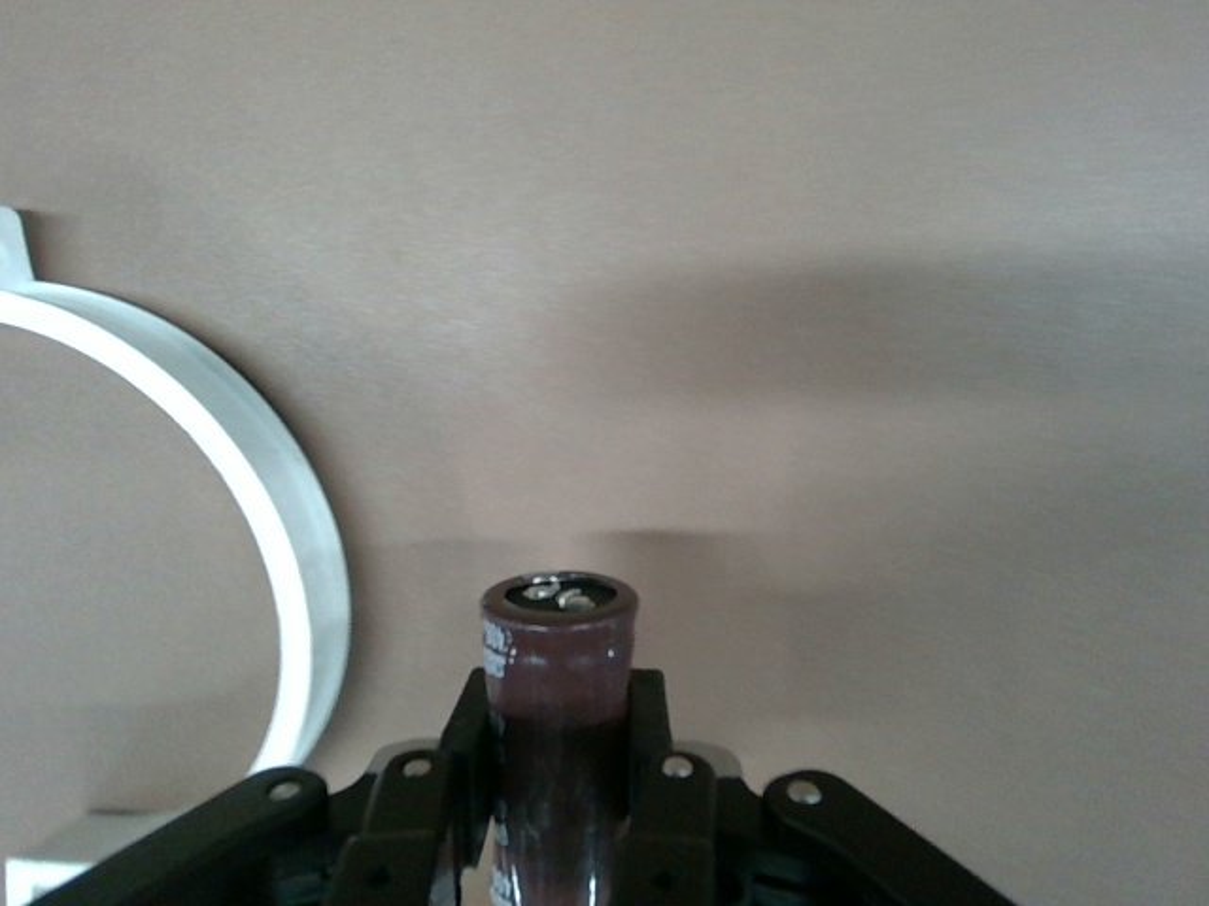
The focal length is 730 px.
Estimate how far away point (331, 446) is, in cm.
18.9
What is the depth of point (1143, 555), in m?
0.174
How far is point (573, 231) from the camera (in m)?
0.173
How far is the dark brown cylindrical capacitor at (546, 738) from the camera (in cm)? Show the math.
Physical size ~ 2.3 cm
Edges: (497, 738), (626, 738)
Apparent size = 626 - 497 = 129 px
Depth = focal length * physical size / apparent size = 730 * 2.3 / 129 = 13.0 cm
